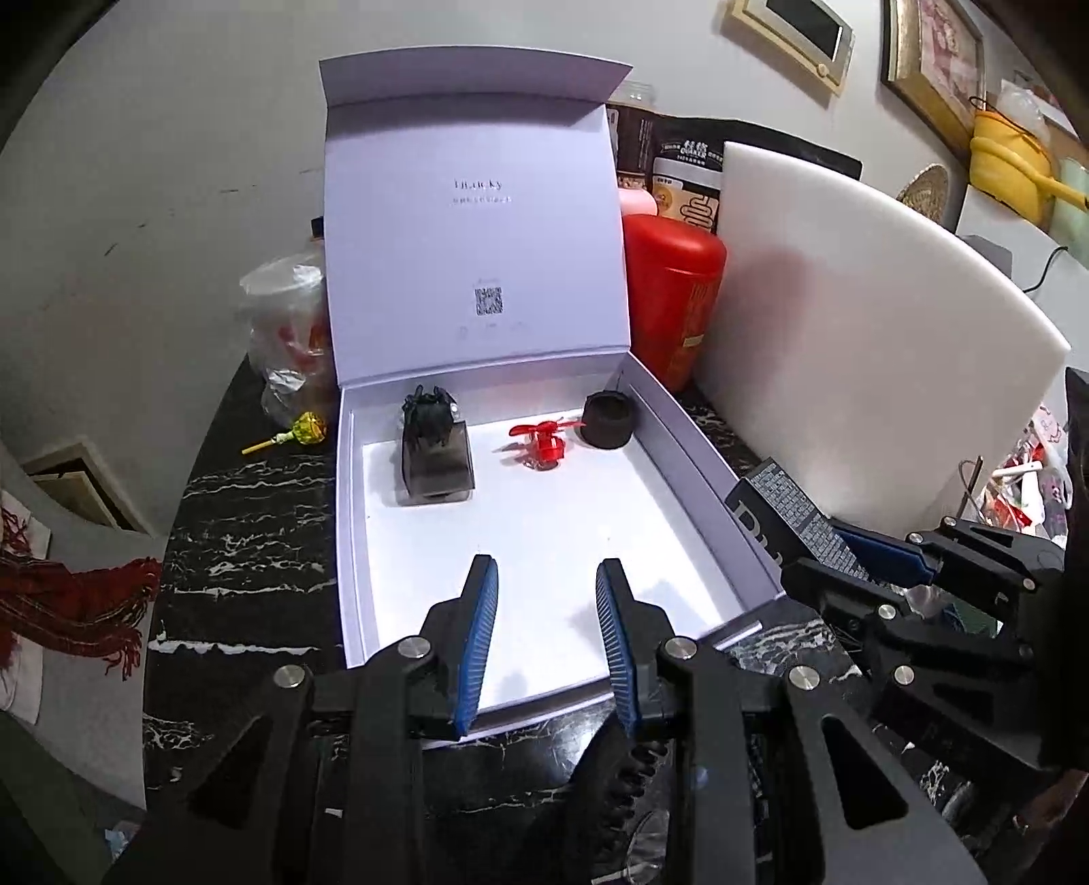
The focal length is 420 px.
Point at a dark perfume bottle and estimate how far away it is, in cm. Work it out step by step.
Position in the image: (435, 456)
Opposite edges: (425, 389), (441, 497)
Span in the image = sqrt((441 - 425)**2 + (497 - 389)**2) = 109 px
Actual span ~ 7.0 cm
Distance = focal length * actual span / span in the image = 420 * 7.0 / 109 = 27.0 cm
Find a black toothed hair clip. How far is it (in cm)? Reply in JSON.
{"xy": [616, 777], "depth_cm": 14.8}
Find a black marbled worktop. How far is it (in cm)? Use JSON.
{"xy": [238, 544], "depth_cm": 23.0}
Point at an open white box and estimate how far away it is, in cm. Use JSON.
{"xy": [707, 470], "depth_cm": 25.6}
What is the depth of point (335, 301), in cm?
24.4
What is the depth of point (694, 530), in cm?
27.0
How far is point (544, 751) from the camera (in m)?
0.170
